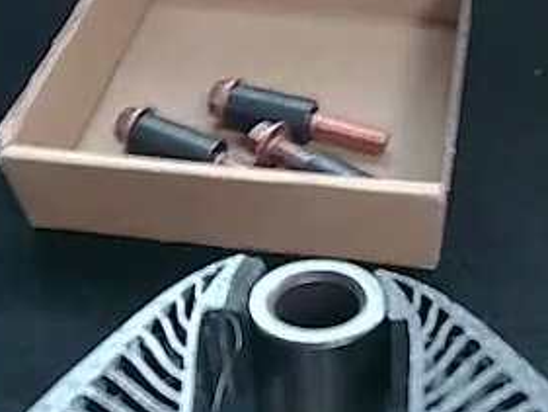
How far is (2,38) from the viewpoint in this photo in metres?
0.439

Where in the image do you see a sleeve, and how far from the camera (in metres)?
(316, 411), 0.119 metres

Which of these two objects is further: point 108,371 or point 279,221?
point 279,221

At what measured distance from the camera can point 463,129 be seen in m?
0.374

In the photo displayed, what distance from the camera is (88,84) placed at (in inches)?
14.75

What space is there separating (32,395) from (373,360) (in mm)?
214

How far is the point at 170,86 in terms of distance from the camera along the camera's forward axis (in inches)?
15.47

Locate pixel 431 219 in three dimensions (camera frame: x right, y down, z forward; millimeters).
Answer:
(55, 5, 307)

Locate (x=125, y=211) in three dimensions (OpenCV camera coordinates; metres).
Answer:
(-0.054, 0.002, 0.329)

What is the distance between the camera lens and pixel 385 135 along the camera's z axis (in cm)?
35.5

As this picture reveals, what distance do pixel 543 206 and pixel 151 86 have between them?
17.6 cm

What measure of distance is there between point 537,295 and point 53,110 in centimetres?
19.4

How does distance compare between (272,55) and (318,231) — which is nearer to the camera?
(318,231)

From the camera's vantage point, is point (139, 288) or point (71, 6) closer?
point (139, 288)

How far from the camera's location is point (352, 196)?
30.3 cm

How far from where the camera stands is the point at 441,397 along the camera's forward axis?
0.339ft

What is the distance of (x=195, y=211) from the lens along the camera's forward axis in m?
0.323

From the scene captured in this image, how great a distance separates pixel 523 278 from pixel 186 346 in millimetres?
232
